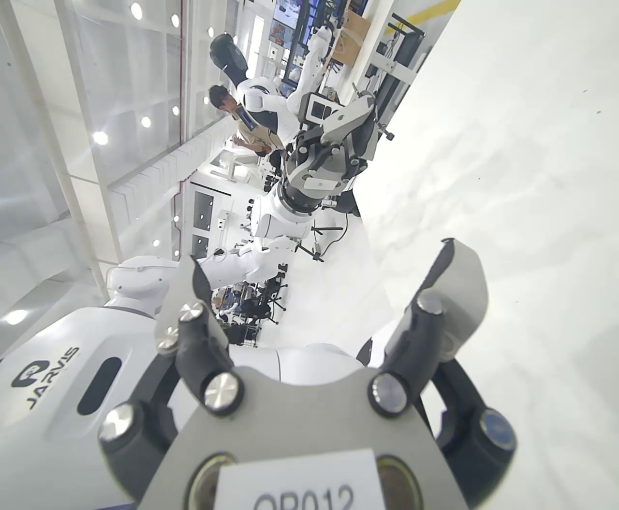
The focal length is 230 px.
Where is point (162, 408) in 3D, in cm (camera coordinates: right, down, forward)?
(-4.9, 5.3, 6.9)

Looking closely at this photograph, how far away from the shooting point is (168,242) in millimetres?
5636

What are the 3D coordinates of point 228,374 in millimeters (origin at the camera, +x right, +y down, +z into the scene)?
(-23, 36, 60)

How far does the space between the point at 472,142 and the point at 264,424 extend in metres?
0.355

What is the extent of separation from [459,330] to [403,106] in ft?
1.795

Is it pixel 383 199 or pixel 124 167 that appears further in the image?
pixel 124 167

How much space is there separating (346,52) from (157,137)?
471.6cm

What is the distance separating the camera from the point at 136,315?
15.77 inches

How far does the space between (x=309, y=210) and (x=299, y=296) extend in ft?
10.822

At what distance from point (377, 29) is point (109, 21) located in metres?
4.104

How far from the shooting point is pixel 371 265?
176.0 centimetres

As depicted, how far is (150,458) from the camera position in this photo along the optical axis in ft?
0.180

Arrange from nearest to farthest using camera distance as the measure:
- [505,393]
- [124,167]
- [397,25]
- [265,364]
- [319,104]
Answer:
[505,393]
[319,104]
[265,364]
[397,25]
[124,167]

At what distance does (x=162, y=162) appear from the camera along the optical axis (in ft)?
14.407

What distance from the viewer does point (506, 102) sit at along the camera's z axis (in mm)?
247

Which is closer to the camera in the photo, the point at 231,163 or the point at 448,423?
the point at 448,423

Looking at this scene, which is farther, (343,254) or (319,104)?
(343,254)

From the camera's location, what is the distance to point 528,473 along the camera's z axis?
0.482 ft

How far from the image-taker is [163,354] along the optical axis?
7.6 cm

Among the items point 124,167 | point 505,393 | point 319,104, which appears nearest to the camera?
point 505,393

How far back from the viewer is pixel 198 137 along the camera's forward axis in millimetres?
5130

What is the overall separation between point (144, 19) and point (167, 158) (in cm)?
213.3

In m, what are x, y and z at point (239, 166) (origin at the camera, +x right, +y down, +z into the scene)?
(-1.890, -2.029, 5.582)
